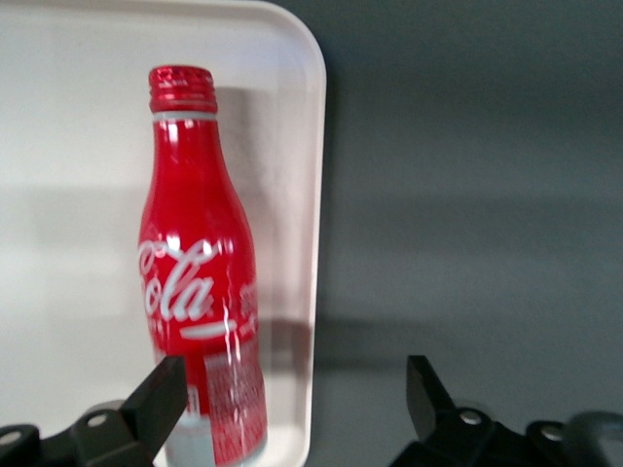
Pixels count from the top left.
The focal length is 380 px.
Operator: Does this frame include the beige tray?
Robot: Yes
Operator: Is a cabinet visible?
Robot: No
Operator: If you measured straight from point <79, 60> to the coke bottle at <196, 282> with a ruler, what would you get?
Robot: 13.5 cm
